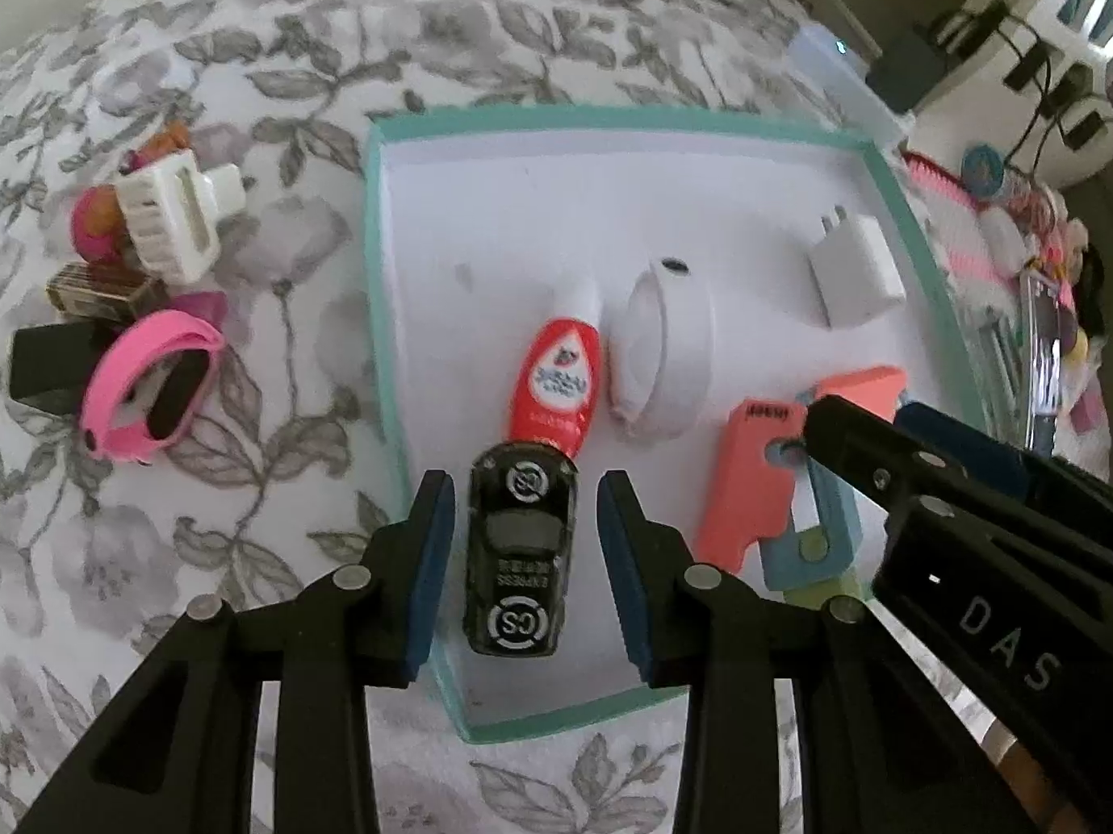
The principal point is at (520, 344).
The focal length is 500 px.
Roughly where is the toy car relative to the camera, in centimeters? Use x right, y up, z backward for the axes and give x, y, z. (0.0, -3.7, -14.4)
